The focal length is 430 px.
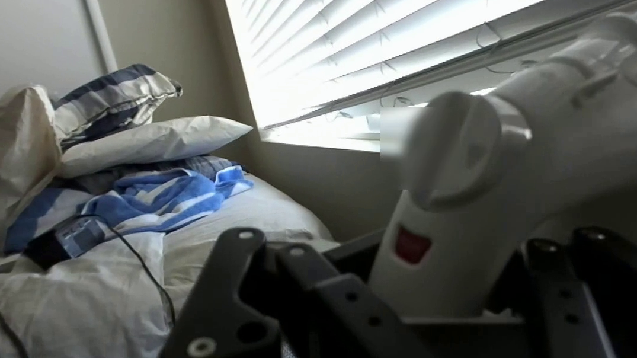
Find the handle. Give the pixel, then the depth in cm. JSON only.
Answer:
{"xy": [427, 277], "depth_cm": 11.1}

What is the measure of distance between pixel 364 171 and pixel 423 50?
308 mm

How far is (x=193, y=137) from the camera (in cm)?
126.2

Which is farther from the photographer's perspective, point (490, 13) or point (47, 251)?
point (47, 251)

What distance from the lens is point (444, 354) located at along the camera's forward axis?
8.8cm

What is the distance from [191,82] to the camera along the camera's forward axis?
1921 millimetres

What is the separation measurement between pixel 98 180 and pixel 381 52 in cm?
85.5

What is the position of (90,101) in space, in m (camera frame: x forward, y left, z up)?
(1.308, 0.678, 0.230)

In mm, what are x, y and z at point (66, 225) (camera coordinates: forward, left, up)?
(831, 474, -87)

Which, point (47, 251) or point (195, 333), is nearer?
point (195, 333)

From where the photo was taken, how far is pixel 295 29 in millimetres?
1125

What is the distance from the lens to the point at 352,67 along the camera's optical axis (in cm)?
86.7

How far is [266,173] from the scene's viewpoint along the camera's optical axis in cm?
194.8

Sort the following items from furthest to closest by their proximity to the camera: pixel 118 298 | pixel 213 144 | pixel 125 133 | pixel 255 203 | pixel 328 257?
pixel 213 144 → pixel 125 133 → pixel 255 203 → pixel 118 298 → pixel 328 257

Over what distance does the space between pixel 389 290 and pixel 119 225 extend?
0.91 meters

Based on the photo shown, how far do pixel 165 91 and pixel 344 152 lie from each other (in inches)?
30.66

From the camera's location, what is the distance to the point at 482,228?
107 mm

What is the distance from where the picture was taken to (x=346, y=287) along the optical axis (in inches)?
3.96
